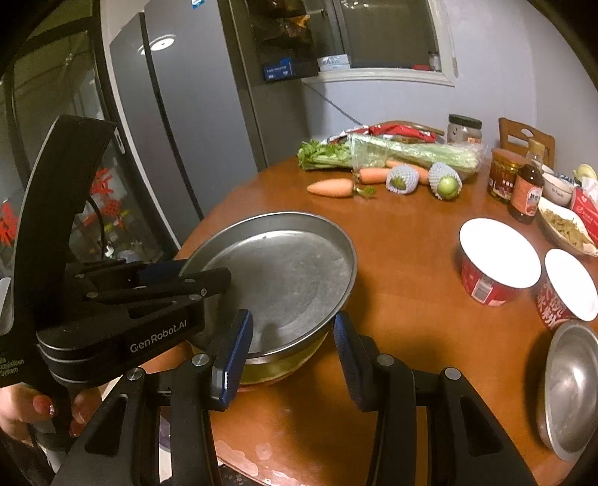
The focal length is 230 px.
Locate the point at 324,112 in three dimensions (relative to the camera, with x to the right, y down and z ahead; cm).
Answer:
(18.0, -88.9, 122.6)

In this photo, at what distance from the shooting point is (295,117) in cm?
115.4

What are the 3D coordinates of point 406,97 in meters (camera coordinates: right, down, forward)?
(0.637, -0.912, 0.981)

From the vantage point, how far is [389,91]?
996 mm

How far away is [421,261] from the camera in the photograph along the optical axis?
251 mm

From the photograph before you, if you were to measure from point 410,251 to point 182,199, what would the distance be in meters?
1.33

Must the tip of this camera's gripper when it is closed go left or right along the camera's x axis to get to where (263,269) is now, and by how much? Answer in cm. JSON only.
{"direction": "left", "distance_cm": 2.6}

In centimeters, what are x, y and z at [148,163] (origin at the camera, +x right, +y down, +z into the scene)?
(-92.2, -58.1, 115.8)

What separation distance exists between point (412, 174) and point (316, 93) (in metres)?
1.17

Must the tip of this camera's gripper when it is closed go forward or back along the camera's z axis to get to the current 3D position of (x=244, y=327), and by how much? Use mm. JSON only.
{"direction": "back", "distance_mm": 33}

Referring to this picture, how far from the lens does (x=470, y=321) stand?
0.18 meters

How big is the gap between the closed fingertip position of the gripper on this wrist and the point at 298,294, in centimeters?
3.0

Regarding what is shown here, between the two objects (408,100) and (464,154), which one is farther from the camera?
(408,100)

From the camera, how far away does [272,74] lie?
76.4 cm

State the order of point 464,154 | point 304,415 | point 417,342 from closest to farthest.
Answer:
1. point 304,415
2. point 417,342
3. point 464,154

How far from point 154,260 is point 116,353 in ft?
6.12

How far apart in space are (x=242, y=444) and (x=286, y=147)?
3.991ft

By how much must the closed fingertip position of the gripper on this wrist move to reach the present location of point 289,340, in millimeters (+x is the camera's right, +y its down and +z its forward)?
(-5, 13, 1)

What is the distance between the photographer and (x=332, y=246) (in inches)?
7.03

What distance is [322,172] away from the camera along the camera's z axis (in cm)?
49.7

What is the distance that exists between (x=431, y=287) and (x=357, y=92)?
1327 millimetres

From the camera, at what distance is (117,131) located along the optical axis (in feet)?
3.34

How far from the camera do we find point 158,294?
0.10 meters

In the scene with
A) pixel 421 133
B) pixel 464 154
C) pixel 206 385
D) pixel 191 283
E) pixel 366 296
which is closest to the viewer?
pixel 206 385

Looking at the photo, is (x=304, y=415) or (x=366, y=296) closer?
(x=304, y=415)

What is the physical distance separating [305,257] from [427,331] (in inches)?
5.37

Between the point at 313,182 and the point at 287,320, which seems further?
the point at 313,182
